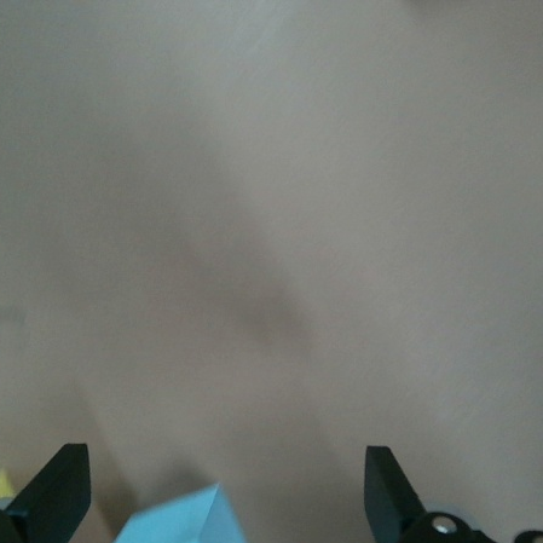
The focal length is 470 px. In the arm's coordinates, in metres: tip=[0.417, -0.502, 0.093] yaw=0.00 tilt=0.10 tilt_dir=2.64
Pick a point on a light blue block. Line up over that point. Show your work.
Light blue block: pixel (186, 538)
Spot straight below the gripper: (254, 397)
Offset right in the image ≈ -0.029 m
Offset up in the image ≈ -0.054 m
Image right, in the arm's axes = (cos(yaw), sin(yaw)) = (cos(0.00), sin(0.00)) = (1.000, 0.000)
Image up, in the arm's axes = (-sin(yaw), cos(yaw)) = (0.000, 1.000)
Move = offset right * image right + offset up * image up = -0.029 * (1.000, 0.000) + (-0.054) * (0.000, 1.000) = (-0.029, -0.054) m
New position = tip + move = (0.417, -0.502) + (-0.029, -0.054) = (0.388, -0.556) m
Distance to move = sqrt((-0.029)^2 + (-0.054)^2) = 0.061 m
Lined up before moving (within 0.02 m)? 0.061 >= 0.02, so no
